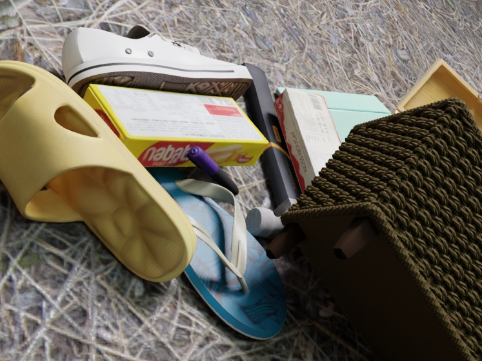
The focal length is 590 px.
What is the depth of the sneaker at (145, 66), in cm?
72.3
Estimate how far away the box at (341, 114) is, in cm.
94.1
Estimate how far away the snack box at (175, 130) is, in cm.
67.3
